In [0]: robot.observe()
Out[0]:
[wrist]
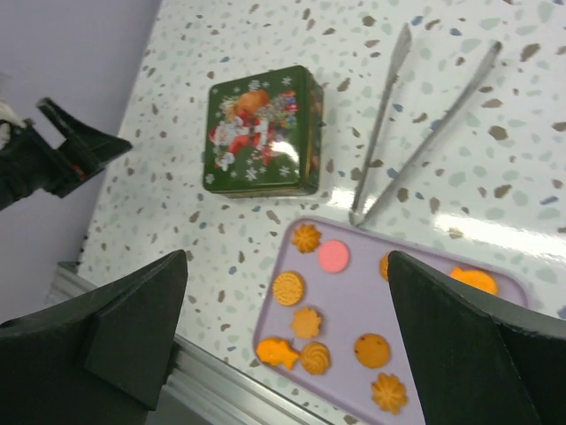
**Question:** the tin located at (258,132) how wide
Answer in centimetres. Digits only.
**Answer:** 17.6

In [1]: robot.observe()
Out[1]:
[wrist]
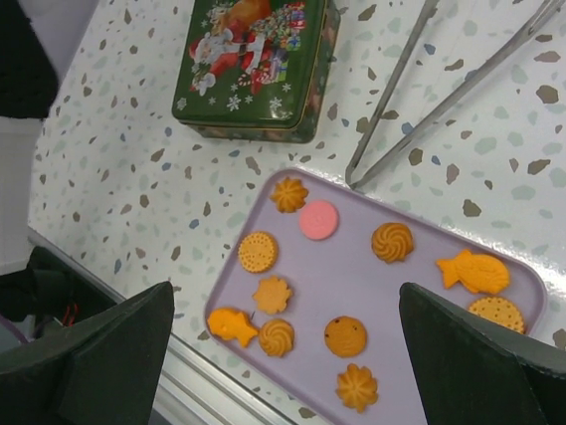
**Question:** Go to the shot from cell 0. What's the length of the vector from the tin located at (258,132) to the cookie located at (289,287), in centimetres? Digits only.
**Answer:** 22.0

